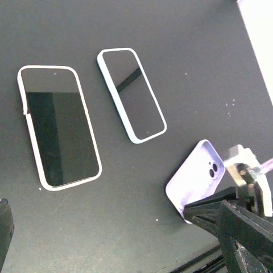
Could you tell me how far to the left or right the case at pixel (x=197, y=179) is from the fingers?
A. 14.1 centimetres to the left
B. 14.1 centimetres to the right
B
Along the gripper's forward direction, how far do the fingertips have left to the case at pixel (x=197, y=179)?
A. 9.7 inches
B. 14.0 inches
A
